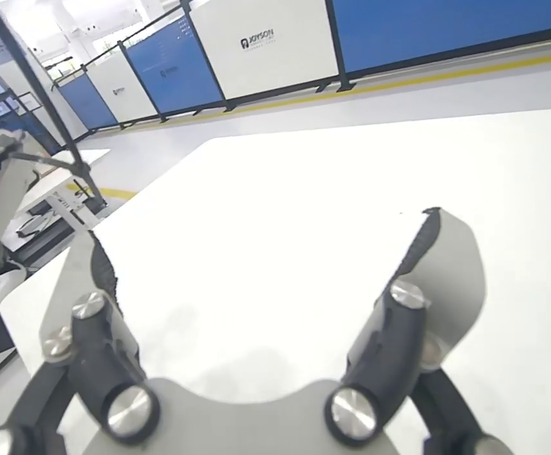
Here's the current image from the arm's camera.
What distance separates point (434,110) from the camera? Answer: Around 5.5 feet.
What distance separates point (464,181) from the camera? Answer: Around 1.1 feet.
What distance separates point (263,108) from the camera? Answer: Around 8.8 feet.
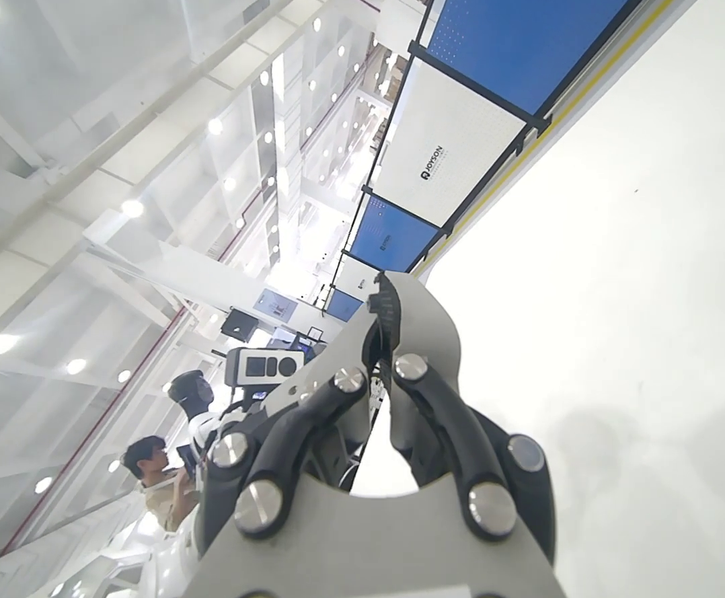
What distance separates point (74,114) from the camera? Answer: Around 15.7 feet.
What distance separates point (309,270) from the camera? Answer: Around 23.8 feet.
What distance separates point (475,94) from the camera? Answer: Around 6.9 feet.
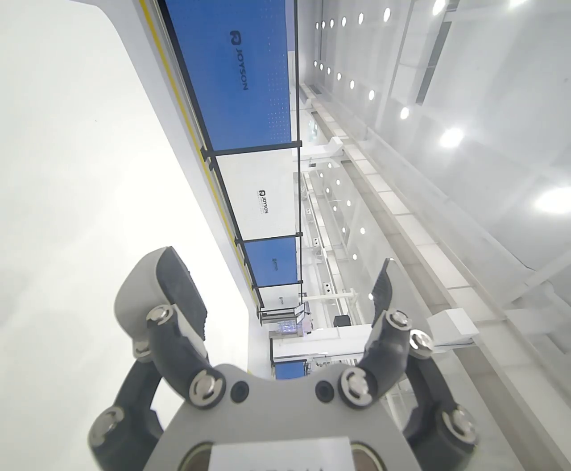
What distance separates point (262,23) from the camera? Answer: Around 5.1 feet.
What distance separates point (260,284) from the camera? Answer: Around 11.8 feet.
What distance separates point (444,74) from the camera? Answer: Around 10.8 feet.
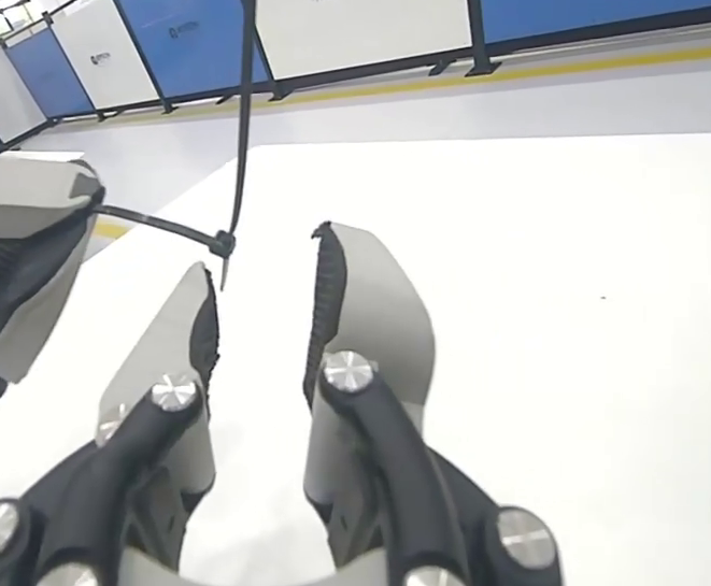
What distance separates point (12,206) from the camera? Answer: Around 0.4 feet.
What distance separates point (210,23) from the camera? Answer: Around 10.0 feet.
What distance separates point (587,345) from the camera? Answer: Around 1.0 feet.
